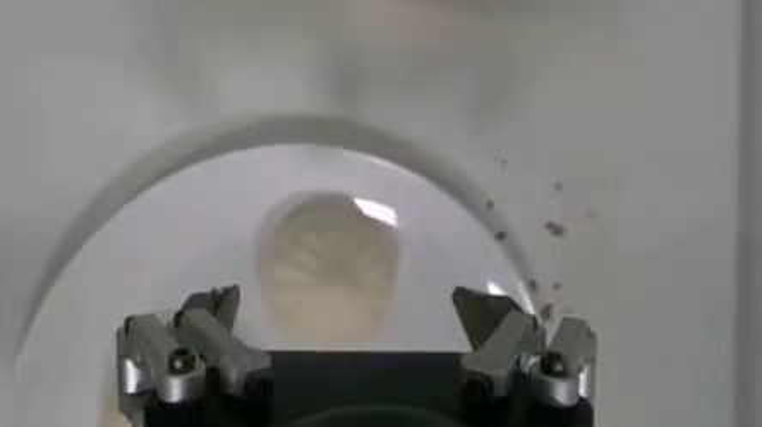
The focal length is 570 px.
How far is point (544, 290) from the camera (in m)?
0.384
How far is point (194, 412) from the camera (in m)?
0.139
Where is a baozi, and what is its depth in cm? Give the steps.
Pixel: (328, 258)
Edges: (256, 267), (397, 267)
Span in pixels = 397 - 256 = 141 px
Physical span: about 8.7 cm
Depth = focal length * physical span / span in pixels = 570 * 8.7 / 141 = 35.2 cm
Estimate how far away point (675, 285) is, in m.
0.402
